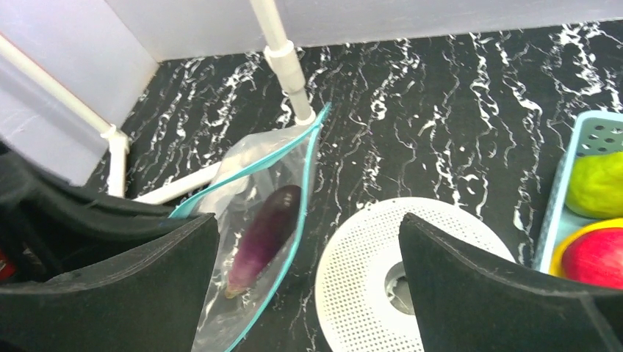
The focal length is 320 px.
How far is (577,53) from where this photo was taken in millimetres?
481

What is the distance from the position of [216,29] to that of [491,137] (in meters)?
0.585

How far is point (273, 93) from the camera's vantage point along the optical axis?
622mm

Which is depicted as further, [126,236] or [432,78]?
[432,78]

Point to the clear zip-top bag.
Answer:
[253, 183]

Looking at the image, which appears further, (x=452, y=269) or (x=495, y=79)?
(x=495, y=79)

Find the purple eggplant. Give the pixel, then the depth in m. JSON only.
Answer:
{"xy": [264, 236], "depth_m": 0.167}

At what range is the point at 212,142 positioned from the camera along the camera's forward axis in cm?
59.5

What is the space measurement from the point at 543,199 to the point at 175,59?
2.660 feet

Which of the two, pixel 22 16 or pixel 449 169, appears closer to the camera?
pixel 449 169

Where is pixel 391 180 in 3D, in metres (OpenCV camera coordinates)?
(0.114, 0.001, 0.456)

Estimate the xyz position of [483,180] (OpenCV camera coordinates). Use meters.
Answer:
(0.226, 0.002, 0.419)

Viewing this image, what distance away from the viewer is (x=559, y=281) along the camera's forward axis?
0.071 m

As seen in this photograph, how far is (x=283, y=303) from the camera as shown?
406 millimetres

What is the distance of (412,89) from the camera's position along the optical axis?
0.533 metres

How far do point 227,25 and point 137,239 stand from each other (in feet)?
2.146

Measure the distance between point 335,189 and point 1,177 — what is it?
1.322 ft

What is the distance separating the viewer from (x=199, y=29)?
69.8 centimetres

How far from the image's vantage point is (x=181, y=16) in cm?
67.8
